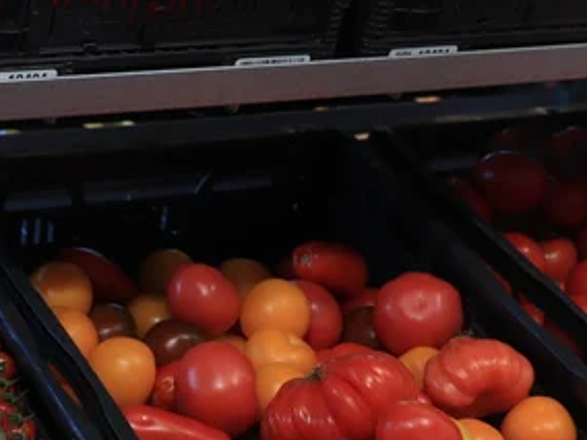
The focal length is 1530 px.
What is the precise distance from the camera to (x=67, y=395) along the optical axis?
2167 mm

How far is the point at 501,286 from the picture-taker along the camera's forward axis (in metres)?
2.59

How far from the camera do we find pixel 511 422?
94.3 inches

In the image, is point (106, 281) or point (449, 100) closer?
point (106, 281)

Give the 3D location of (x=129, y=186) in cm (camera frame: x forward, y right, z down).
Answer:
(282, -30, -6)

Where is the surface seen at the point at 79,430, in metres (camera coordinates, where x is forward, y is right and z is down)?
(2.10, -0.30, 0.29)

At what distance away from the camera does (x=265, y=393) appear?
2.35 metres

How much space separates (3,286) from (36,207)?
1.19ft

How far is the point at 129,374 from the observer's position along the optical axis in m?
2.35

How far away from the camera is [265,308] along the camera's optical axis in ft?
8.38

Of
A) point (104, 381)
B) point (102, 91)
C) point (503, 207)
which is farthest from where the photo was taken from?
point (503, 207)

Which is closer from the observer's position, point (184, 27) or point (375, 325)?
point (184, 27)

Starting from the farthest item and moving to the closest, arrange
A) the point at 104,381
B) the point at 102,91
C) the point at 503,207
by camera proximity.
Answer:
the point at 503,207 → the point at 104,381 → the point at 102,91

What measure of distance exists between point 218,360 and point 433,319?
0.41 m

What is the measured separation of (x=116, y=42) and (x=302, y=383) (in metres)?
0.57

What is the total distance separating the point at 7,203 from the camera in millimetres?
2716

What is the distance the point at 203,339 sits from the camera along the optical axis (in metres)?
2.53

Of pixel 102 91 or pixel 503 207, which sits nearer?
pixel 102 91

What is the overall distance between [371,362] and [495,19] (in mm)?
544

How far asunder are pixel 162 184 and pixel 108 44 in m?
0.84

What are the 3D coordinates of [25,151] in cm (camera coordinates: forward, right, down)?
(269, -48, -12)

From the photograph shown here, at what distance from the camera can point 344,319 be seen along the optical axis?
8.89 feet

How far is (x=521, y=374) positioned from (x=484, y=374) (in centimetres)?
7
